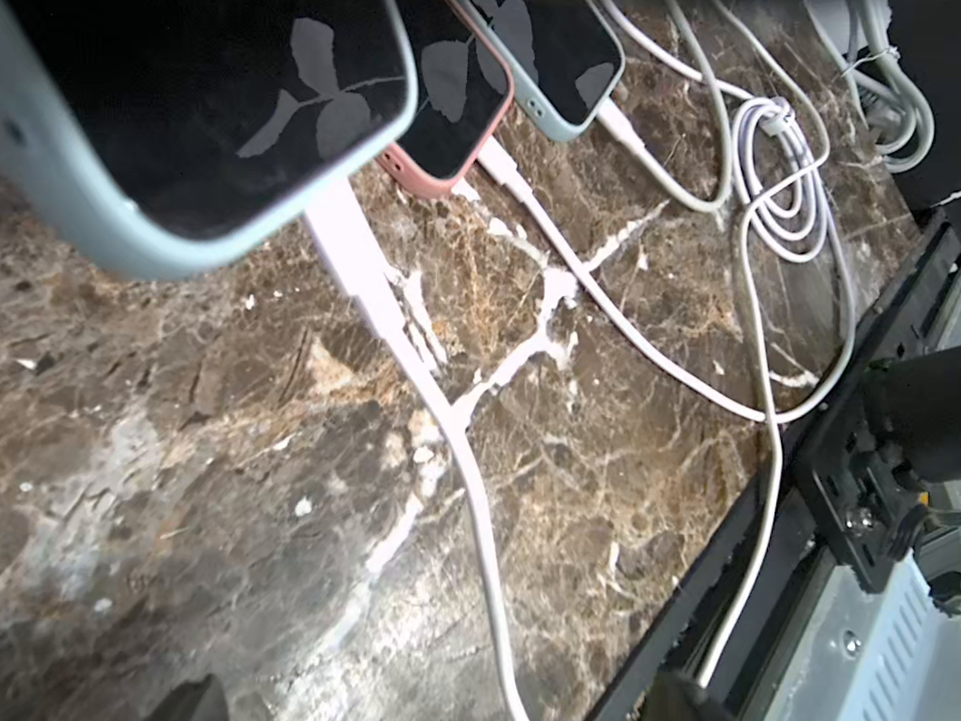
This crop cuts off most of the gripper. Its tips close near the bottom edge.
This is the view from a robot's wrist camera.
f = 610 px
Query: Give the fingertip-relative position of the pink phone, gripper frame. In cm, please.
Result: Looks like 1.1 cm to the right, 7.3 cm up and 17.9 cm forward.
